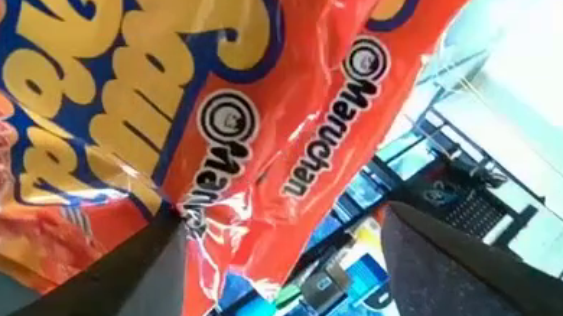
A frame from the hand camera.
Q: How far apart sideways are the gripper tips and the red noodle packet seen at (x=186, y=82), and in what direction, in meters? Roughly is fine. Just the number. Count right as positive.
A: -0.02
